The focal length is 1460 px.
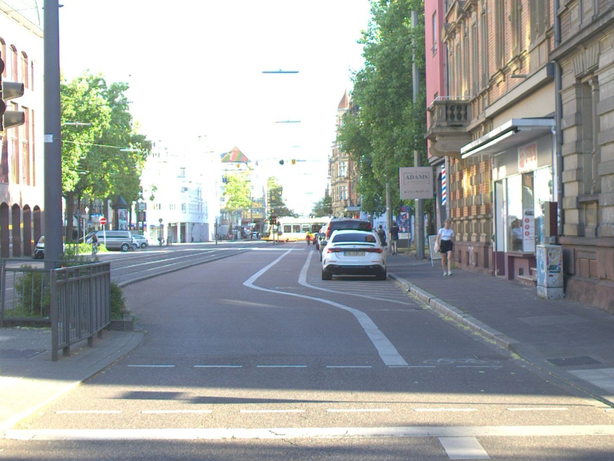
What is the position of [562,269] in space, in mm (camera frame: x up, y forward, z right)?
(-734, 27593, 4833)

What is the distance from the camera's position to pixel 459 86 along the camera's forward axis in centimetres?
5280

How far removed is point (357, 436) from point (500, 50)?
3146 centimetres

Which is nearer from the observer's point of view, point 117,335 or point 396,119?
point 117,335

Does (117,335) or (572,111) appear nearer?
(117,335)

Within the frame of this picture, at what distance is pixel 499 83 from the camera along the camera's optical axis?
41.9m

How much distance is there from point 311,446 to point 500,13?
3209 cm

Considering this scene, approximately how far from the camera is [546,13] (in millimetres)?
32312

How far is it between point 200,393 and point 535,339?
6.88 metres

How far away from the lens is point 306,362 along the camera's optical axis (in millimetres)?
16140

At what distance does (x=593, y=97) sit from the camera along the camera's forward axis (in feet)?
89.3

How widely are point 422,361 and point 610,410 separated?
16.1ft

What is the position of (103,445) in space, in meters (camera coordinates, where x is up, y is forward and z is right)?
(-1.42, 9.73, -1.35)

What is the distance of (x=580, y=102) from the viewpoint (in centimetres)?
2801

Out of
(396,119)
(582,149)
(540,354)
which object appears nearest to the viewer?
(540,354)

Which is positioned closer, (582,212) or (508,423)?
(508,423)

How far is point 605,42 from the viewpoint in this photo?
25383 millimetres

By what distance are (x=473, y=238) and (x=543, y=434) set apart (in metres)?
39.2

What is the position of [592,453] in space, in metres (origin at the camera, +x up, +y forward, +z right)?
(-1.42, 9.33, 1.83)

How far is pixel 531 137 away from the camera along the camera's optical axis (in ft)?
108

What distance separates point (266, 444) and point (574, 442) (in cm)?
208

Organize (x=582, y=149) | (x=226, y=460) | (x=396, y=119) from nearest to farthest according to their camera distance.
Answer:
(x=226, y=460)
(x=582, y=149)
(x=396, y=119)

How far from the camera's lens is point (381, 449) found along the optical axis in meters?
9.54
